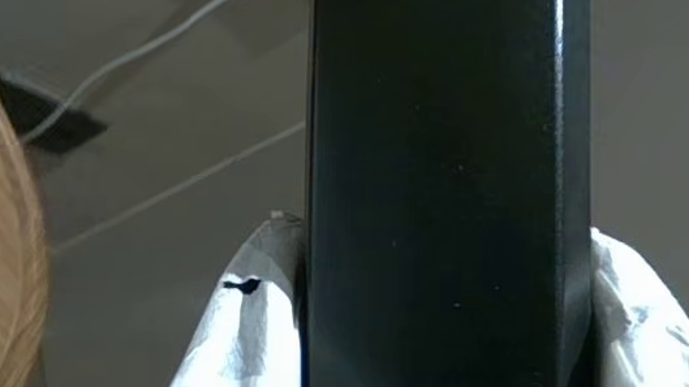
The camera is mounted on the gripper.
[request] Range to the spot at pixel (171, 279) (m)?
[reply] ~1.295 m
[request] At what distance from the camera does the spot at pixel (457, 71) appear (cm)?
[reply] ~11.4 cm
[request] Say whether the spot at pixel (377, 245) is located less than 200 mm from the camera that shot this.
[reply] yes
